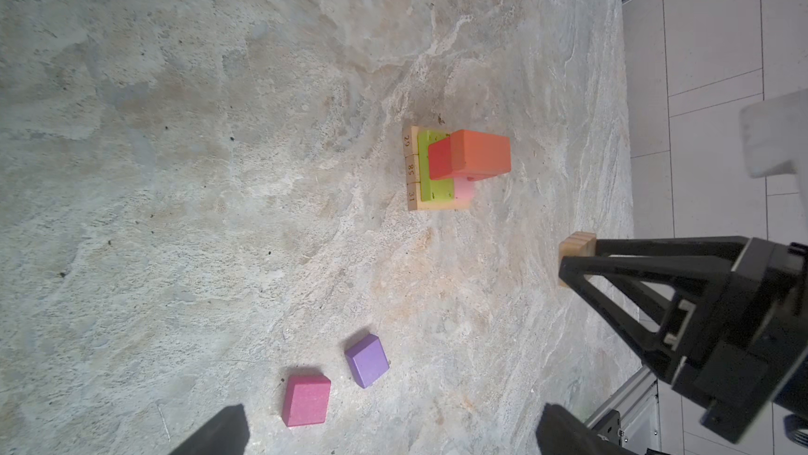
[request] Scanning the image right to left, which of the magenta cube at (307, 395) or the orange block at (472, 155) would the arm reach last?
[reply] The magenta cube.
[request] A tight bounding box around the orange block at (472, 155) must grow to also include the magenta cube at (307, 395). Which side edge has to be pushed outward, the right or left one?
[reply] Left.
